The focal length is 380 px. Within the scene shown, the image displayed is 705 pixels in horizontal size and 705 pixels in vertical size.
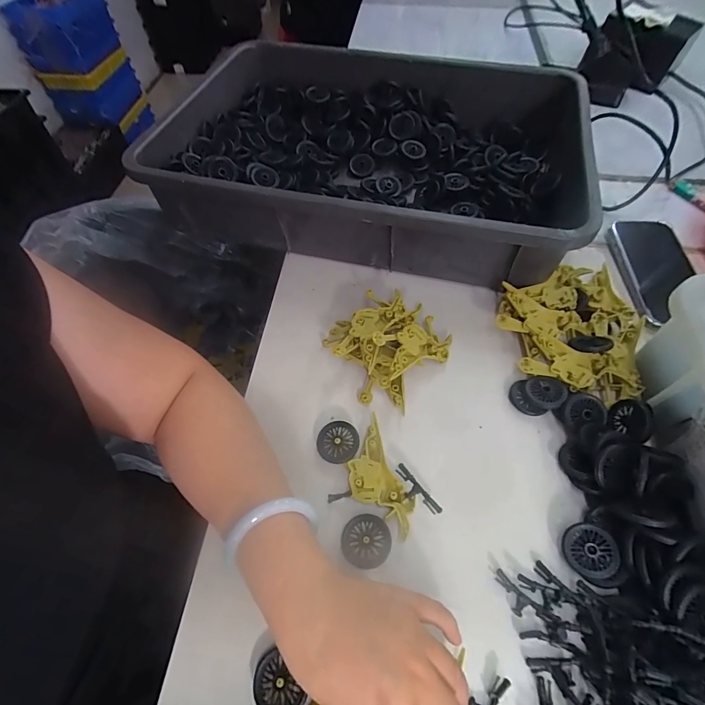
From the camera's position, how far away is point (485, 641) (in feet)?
0.901

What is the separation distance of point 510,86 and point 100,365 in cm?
60.5

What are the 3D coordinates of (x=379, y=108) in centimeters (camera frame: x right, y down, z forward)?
(3.9, -35.6, 55.7)

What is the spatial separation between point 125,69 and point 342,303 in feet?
6.664

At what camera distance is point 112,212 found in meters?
0.650

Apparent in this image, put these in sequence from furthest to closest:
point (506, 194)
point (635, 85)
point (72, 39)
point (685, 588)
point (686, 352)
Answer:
point (72, 39), point (635, 85), point (506, 194), point (686, 352), point (685, 588)

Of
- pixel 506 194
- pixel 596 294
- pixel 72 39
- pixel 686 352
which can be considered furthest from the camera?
pixel 72 39

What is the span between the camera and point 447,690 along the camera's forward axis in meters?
0.216

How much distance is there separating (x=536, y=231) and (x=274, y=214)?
10.26 inches

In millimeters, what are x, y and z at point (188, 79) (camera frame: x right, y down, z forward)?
(-965, -1611, 2244)

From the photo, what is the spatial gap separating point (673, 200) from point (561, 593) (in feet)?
1.777

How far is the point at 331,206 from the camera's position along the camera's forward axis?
1.233 feet

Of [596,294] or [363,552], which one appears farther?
[596,294]

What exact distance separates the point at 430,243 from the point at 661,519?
0.292 m

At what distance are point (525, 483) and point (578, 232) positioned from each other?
0.229 metres

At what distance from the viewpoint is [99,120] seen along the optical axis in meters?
1.673

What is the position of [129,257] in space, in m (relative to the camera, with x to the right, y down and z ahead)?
(-0.394, -0.169, 0.674)

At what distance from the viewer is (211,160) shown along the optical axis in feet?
1.558

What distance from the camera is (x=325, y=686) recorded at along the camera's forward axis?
20.6cm

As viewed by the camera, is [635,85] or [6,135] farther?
[6,135]

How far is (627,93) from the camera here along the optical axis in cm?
64.0

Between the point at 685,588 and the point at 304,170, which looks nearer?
the point at 685,588

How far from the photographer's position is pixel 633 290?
46.0cm
